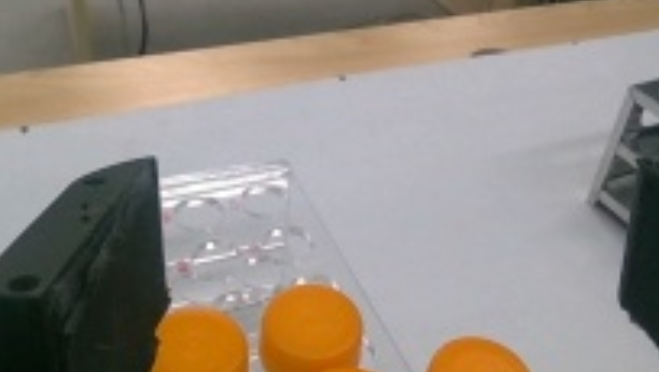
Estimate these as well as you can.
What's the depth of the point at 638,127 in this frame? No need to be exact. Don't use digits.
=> Thirty-five centimetres
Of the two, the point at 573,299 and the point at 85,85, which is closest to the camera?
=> The point at 573,299
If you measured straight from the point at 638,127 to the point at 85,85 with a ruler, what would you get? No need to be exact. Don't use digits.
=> Thirty-four centimetres
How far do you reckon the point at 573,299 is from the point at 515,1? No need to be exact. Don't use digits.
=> One hundred sixty-six centimetres
